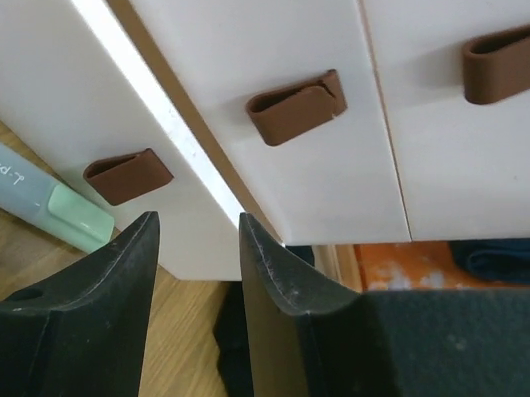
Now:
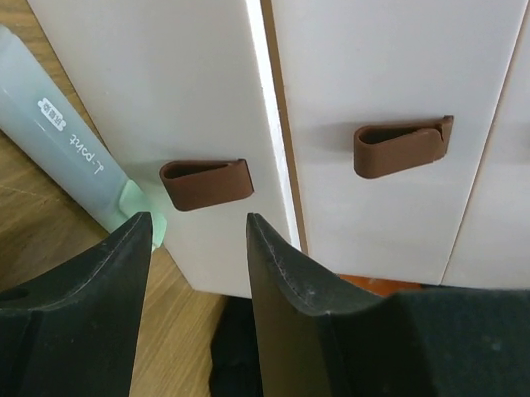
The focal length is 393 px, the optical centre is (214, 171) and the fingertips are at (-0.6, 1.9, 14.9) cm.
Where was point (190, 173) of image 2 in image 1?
[106, 169]
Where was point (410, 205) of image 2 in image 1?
[339, 165]
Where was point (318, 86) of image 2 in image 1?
[202, 67]
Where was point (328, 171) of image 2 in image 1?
[248, 145]
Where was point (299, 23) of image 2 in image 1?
[160, 14]
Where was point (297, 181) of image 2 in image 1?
[227, 159]
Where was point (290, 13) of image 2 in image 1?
[148, 7]
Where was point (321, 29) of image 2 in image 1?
[180, 15]
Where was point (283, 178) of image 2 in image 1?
[195, 159]
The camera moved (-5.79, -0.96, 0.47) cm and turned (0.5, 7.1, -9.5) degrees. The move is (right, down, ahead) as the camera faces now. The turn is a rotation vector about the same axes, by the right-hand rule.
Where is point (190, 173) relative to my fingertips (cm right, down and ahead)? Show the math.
In image 1: (106, 169)
Lens distortion: small
Without the rotation = (106, 169) rotated by (-0.5, -7.1, 9.5) degrees = (53, 150)
Shift in x = 53 − 190 = -137 px
Pixels from centre = 53 − 214 = -161 px
Depth = (focal length × move right − pixels from centre × move ahead) / shift = (393 × (-5.79) − (-161) × 0.47) / (-137) = (-2275.47 − (-75.67)) / (-137) = -2199.8 / (-137) = 16.1 cm
Right of the camera = (x − centre x) × depth / focal length = (190 − 214) × 16.1 / 393 = -1.0 cm
Down from the camera = (y − centre y) × depth / focal length = (173 − 171) × 16.1 / 393 = 0.1 cm
Offset = (right, down, depth) − fingertips = (-1.0, 0.1, 16.1) − (-0.6, 1.9, 14.9) = (-0.4, -1.8, 1.2) cm
Between the fingers? no
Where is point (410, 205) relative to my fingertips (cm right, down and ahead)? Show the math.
In image 1: (339, 165)
Lens distortion: small
Without the rotation = (339, 165) rotated by (-0.5, -7.1, 9.5) degrees = (286, 185)
Shift in x = 286 − 410 = -124 px
Pixels from centre = 286 − 214 = 72 px
Depth = (focal length × move right − pixels from centre × move ahead) / shift = (393 × (-5.79) − 72 × 0.47) / (-124) = (-2275.47 − 33.84) / (-124) = -2309.31 / (-124) = 18.6 cm
Right of the camera = (x − centre x) × depth / focal length = (410 − 214) × 18.6 / 393 = 9.3 cm
Down from the camera = (y − centre y) × depth / focal length = (205 − 171) × 18.6 / 393 = 1.6 cm
Offset = (right, down, depth) − fingertips = (9.3, 1.6, 18.6) − (-0.6, 1.9, 14.9) = (9.9, -0.3, 3.7) cm
Between the fingers? no
